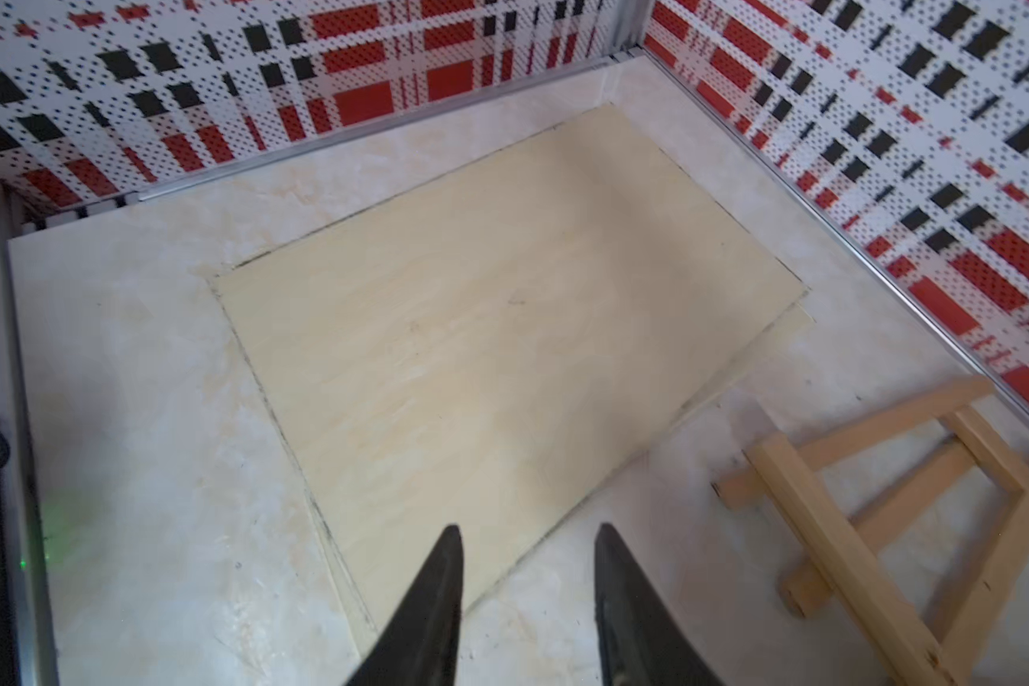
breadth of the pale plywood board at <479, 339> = 309 millimeters
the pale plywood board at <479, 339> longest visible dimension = 464 millimeters
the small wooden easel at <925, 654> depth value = 239 millimeters
